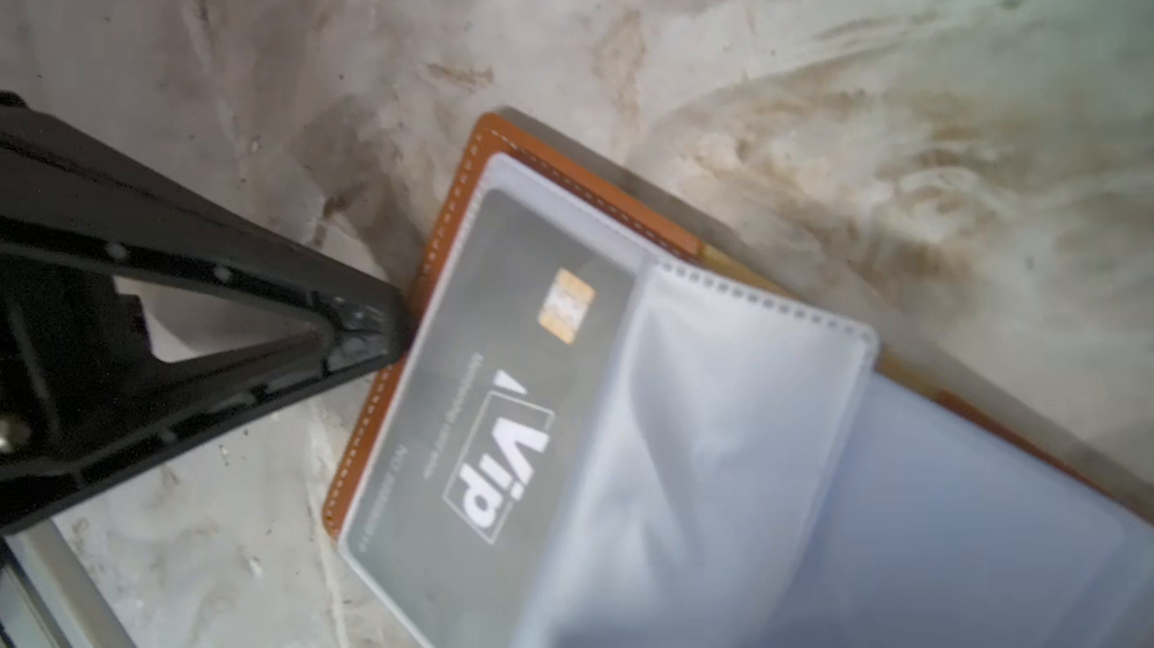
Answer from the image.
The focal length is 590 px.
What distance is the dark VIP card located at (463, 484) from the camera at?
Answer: About 0.122 m
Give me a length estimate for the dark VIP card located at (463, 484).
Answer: About 0.086 m
